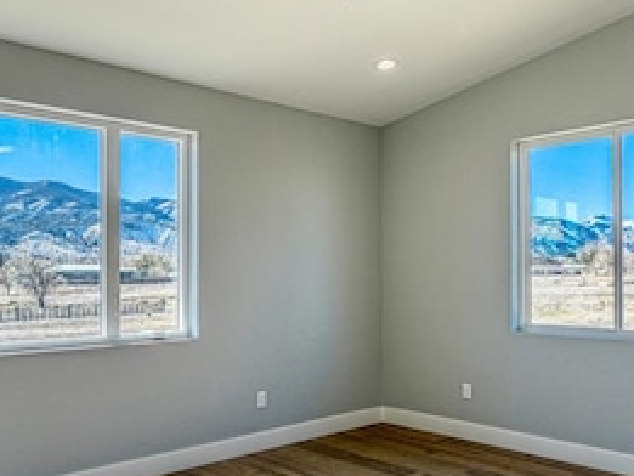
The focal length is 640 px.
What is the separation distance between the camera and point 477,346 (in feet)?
16.5

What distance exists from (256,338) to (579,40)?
313 cm

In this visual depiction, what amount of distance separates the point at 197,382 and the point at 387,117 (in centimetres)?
283

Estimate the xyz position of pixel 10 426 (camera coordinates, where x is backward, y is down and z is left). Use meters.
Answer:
(-3.56, 1.08, 1.74)

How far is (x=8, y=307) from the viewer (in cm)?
368

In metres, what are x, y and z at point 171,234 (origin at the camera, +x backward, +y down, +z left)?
(-4.52, -0.01, 1.02)

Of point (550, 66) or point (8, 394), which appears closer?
point (8, 394)

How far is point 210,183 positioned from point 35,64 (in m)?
1.34

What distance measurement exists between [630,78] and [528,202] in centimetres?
107

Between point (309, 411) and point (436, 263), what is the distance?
162 cm

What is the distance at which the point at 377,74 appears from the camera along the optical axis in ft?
15.8

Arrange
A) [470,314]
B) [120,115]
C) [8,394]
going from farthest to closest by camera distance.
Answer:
[470,314], [120,115], [8,394]

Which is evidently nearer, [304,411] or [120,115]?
[120,115]

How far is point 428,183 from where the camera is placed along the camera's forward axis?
549 cm

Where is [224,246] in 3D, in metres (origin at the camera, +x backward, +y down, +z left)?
(-4.70, 0.08, 0.68)

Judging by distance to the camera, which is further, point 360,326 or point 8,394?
point 360,326

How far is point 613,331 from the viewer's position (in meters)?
4.35

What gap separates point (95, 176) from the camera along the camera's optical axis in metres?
4.14

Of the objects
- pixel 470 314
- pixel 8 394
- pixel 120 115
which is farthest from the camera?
pixel 470 314

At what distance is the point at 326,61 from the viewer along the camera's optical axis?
4.53m

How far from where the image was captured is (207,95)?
4711 millimetres

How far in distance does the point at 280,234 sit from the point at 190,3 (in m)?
1.96

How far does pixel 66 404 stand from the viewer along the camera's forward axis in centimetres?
380
